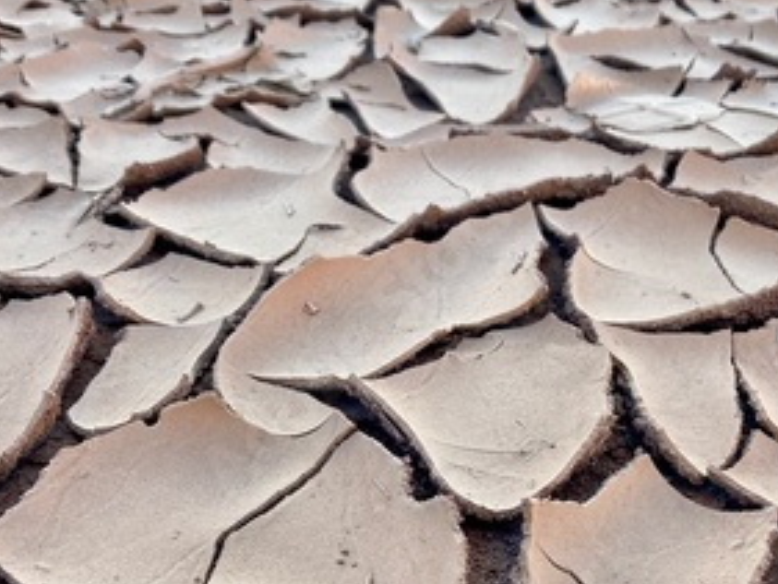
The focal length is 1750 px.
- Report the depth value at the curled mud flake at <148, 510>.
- I'd say 62.1 centimetres.
